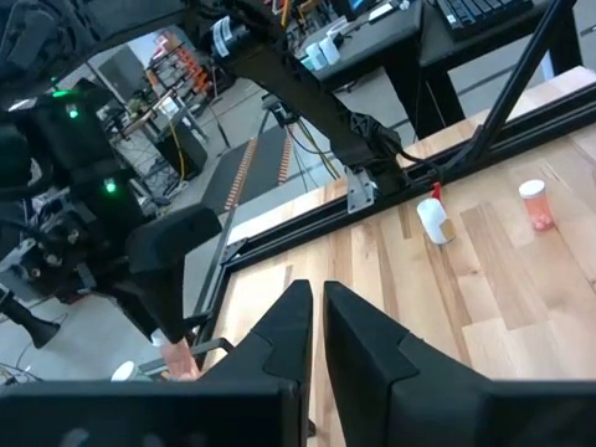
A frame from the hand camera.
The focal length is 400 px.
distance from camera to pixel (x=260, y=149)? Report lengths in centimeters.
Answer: 390.5cm
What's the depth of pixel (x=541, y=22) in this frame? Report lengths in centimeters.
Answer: 52.2cm
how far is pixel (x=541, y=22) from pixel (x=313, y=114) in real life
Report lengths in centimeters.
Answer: 30.9cm
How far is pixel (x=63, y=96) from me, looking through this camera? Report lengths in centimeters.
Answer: 28.6cm
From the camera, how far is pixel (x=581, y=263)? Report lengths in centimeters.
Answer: 43.6cm
